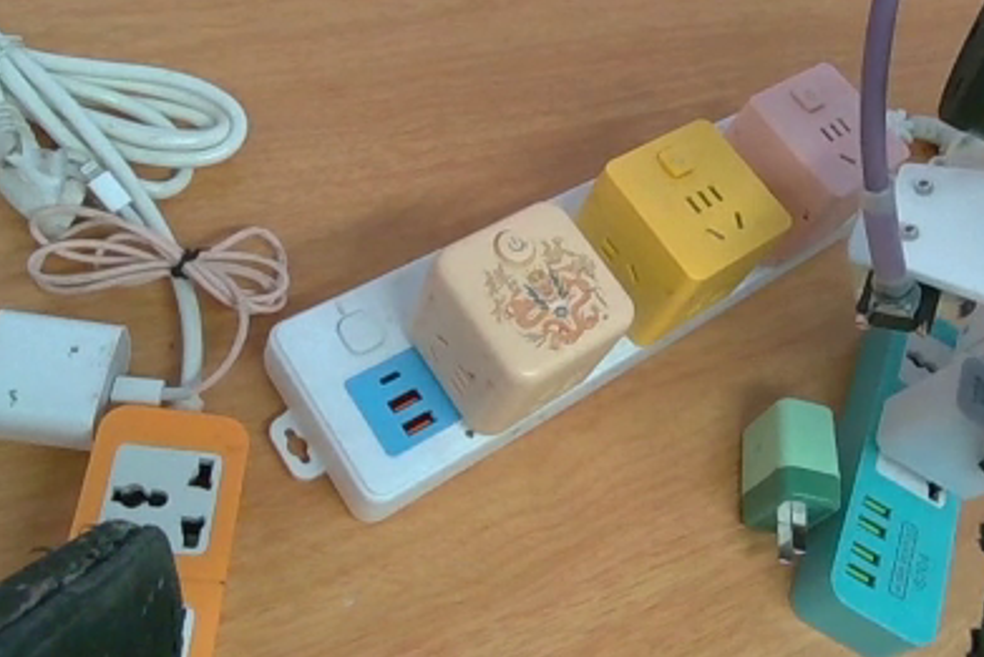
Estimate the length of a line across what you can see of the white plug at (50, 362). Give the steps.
Real size ≈ 4.2 cm
Edges: (39, 442), (57, 318)
Apparent size = √((57 - 39)² + (442 - 318)²) = 125 px
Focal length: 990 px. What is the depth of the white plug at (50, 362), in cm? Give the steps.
Distance from the camera = focal length × real size / apparent size = 990 × 4.2 / 125 = 33.3 cm
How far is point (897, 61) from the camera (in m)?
0.620
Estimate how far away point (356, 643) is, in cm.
34.0
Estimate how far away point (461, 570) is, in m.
0.366
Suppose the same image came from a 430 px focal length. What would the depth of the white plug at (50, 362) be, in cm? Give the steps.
Distance from the camera = focal length × real size / apparent size = 430 × 4.2 / 125 = 14.4 cm
